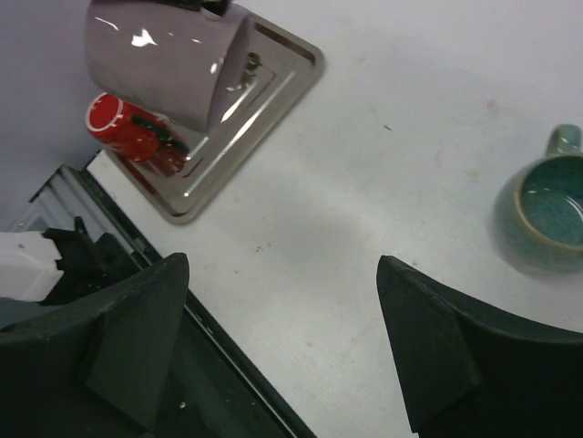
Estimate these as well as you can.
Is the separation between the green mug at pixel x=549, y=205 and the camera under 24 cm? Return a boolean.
false
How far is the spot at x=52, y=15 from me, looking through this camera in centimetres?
roughly 50.7 cm
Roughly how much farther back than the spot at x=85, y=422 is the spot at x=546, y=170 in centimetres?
roughly 27.0 cm
